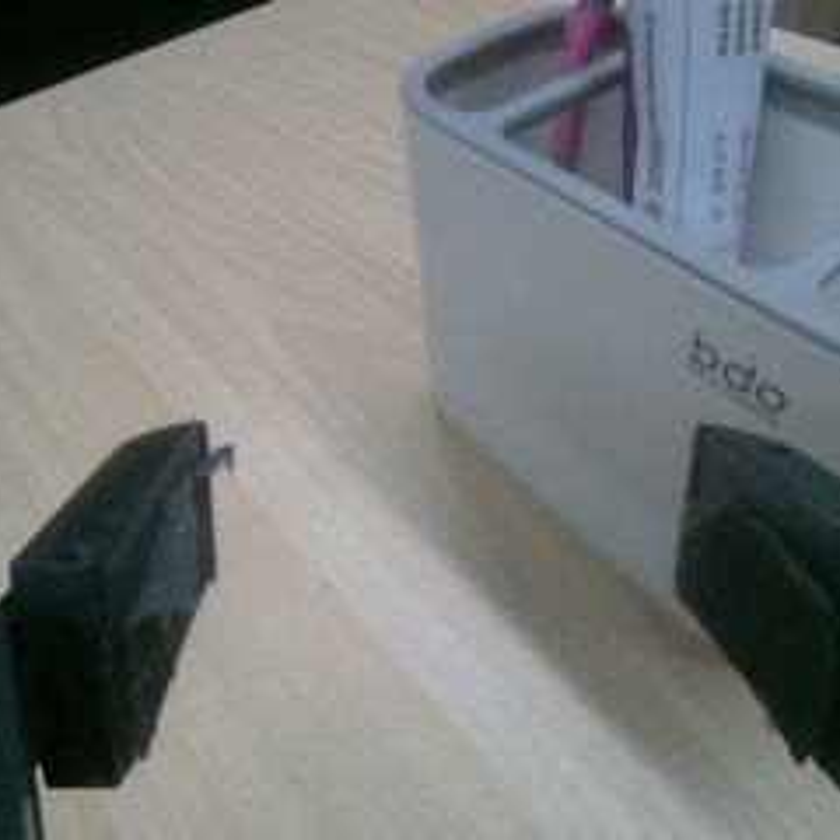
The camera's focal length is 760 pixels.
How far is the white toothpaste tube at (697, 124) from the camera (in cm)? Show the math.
Actual span ≈ 2.6 cm
Edge pixels: (638, 124), (757, 124)
Span in the image = 757 - 638 = 119 px
Depth = focal length * actual span / span in the image = 760 * 2.6 / 119 = 16.6 cm
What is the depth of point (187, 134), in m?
0.408
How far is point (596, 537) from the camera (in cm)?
21.4
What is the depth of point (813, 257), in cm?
13.0
